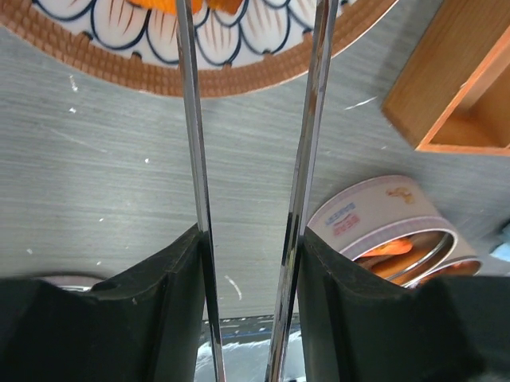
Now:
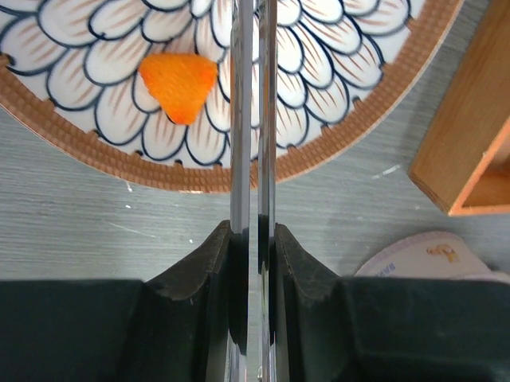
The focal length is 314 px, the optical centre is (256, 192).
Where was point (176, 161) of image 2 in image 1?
[134, 54]
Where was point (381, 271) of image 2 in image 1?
[340, 210]
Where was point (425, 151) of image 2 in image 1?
[402, 84]
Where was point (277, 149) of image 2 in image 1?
[251, 55]
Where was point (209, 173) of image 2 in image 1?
[174, 74]
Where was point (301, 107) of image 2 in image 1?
[283, 6]
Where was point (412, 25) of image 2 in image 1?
out of view
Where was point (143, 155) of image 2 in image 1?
[93, 39]
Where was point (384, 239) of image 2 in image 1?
[347, 177]
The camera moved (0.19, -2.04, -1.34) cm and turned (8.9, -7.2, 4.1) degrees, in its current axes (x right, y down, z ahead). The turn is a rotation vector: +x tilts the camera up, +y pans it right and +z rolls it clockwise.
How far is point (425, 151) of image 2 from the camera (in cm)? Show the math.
Match in image 1: (402, 84)
Lens distortion: small
With the camera's turn undone = (402, 84) rotated by (-8.9, 7.2, -4.1) degrees = (439, 119)
Parallax in y = 119 - 151 = -32 px
Pixels from centre = 119 - 192 = -73 px
Depth = (focal length × move down - pixels from centre × move ahead) / parallax = (314 × (-2.04) - (-73) × (-1.34)) / (-32) = (-640.56 - 97.82) / (-32) = -738.38 / (-32) = 23.1 cm
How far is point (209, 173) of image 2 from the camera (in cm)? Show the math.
Match in image 1: (174, 74)
Lens distortion: small
With the camera's turn undone = (174, 74) rotated by (-8.9, 7.2, -4.1) degrees = (212, 133)
Parallax in y = 133 - 173 = -40 px
Pixels from centre = 133 - 192 = -59 px
Depth = (focal length × move down - pixels from centre × move ahead) / parallax = (314 × (-2.04) - (-59) × (-1.34)) / (-40) = (-640.56 - 79.06) / (-40) = -719.62 / (-40) = 18.0 cm
